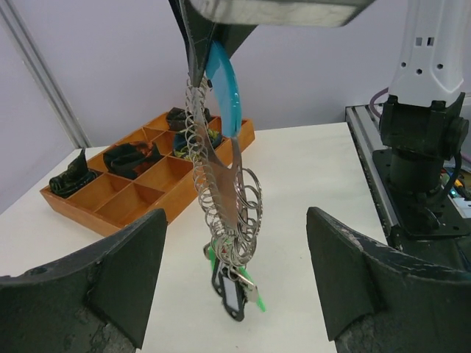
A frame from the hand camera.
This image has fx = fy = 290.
Relative to the gripper, is the wooden tray near [113, 200] on the left? Yes.
What's the approach-axis offset to the wooden tray near [113, 200] from the fingertips? Answer in a sentence. That'd be 18.6 cm.
